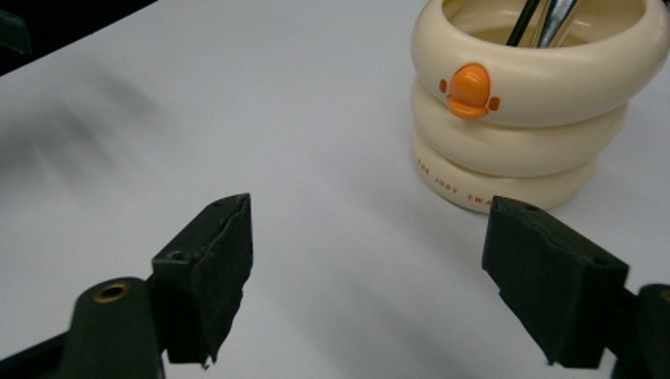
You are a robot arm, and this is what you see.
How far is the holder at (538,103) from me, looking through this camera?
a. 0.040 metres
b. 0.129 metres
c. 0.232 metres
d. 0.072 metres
b. 0.129 metres
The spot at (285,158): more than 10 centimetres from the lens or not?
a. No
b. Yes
b. Yes
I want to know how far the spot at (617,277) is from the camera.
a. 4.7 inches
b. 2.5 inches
b. 2.5 inches
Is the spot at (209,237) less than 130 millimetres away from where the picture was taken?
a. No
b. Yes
b. Yes
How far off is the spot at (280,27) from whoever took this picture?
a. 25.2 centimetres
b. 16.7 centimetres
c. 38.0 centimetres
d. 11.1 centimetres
c. 38.0 centimetres
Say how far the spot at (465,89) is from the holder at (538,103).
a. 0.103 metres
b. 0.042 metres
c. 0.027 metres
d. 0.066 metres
c. 0.027 metres
